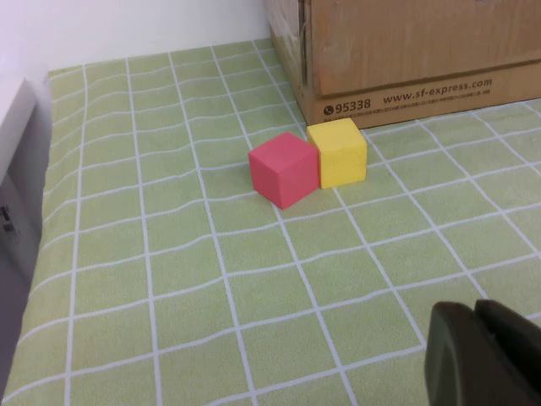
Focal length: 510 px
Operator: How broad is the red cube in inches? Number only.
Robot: 2.3
